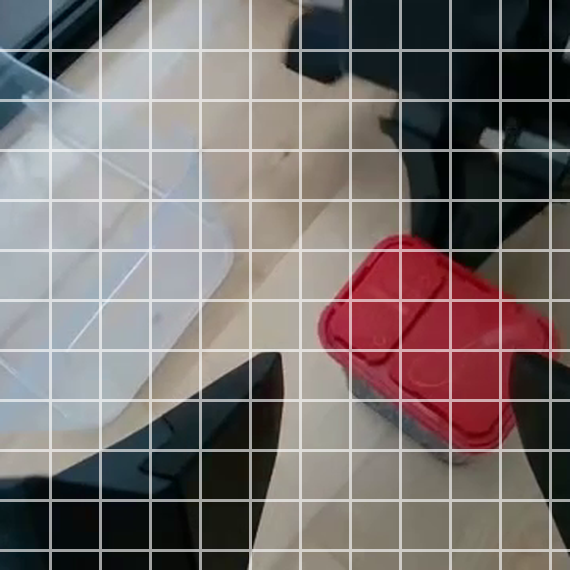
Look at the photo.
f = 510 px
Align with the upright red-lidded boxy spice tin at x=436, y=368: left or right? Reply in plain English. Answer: Right for the upright red-lidded boxy spice tin at x=436, y=368.
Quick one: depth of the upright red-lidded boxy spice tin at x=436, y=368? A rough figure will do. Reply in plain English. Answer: Estimated at 6 in.
